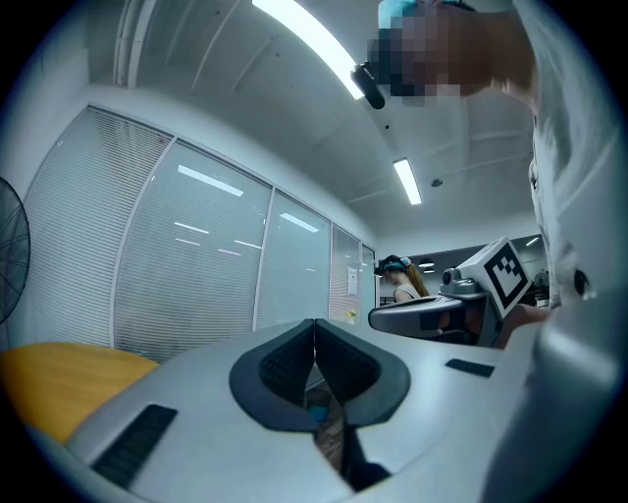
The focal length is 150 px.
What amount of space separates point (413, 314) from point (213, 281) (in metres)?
1.27

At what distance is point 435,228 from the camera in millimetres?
3021

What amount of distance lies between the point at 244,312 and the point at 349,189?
3.03m

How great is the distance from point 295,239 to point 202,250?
99.0cm

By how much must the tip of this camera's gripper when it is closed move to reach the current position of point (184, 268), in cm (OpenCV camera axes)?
(-93.7, 8.0, 75.9)

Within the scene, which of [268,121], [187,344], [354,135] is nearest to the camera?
[187,344]

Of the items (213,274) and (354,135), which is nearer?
(213,274)

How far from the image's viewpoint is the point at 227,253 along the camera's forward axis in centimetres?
112.8

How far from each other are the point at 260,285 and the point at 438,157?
3761 millimetres

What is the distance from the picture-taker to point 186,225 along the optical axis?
2.972ft

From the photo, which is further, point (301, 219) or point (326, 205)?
point (326, 205)

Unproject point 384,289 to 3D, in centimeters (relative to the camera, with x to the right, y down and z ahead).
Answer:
(273.4, 152.3, 536.3)

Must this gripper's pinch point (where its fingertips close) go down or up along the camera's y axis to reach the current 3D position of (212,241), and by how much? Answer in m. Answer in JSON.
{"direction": "up", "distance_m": 0.126}

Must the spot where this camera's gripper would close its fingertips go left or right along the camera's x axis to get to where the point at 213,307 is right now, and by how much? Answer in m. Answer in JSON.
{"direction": "left", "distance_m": 0.786}

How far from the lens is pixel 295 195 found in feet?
5.99

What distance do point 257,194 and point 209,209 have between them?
0.52 m

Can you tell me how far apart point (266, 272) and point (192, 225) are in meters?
0.76

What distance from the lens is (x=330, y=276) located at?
2.12 metres

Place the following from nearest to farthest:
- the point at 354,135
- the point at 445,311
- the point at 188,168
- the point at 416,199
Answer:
the point at 445,311, the point at 188,168, the point at 354,135, the point at 416,199

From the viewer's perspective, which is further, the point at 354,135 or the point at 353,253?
the point at 353,253

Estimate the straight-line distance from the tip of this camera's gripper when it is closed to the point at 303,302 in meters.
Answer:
1.67

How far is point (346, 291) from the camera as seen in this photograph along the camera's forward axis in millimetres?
2410

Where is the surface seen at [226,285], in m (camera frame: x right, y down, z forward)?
(-0.712, 0.286, 1.088)

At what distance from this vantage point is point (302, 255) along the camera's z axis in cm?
177.2

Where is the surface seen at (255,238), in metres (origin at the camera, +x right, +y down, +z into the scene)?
(-0.549, -0.114, 1.342)

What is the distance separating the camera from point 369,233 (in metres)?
3.62

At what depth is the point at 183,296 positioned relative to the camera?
0.83 metres
